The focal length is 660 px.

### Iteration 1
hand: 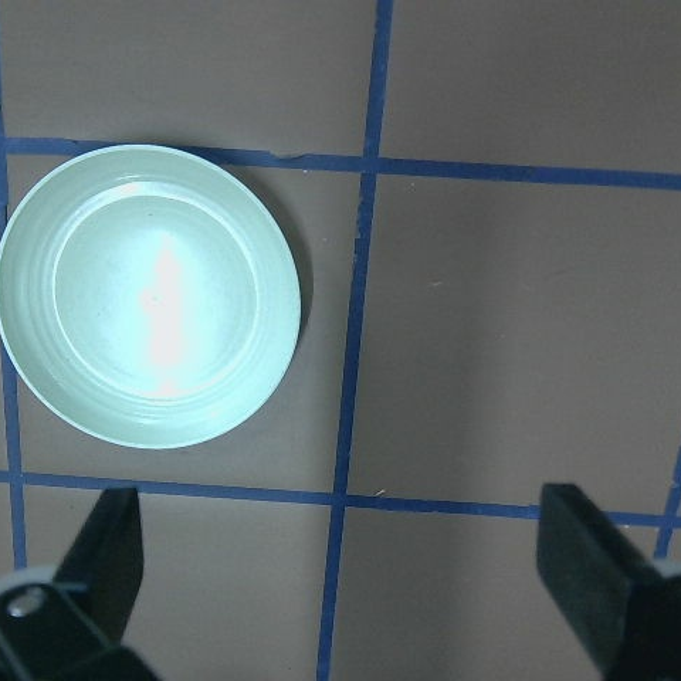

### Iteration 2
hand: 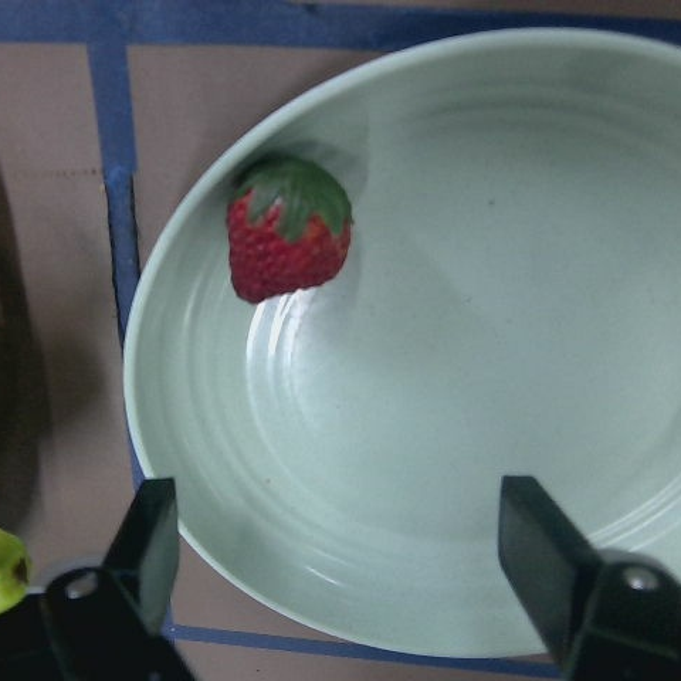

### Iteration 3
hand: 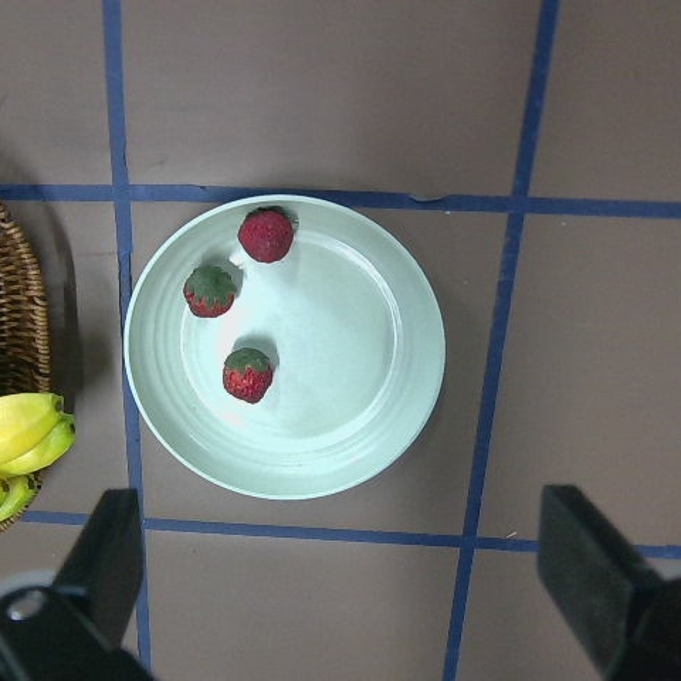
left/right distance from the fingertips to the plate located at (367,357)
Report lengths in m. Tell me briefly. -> About 0.031 metres right, I think.
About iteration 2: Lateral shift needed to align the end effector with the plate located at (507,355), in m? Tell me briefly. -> Roughly 0.049 metres right.
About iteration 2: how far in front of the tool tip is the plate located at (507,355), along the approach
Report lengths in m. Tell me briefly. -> Something like 0.038 metres.
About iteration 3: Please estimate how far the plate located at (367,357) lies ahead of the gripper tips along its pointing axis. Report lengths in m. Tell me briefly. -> 0.262 metres along the approach axis.
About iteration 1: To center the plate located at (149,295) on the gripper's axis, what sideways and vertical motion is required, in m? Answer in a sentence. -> The offset is 0.112 metres left and 0.008 metres up.
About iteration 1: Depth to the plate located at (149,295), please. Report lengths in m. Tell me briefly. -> Approximately 0.440 metres.
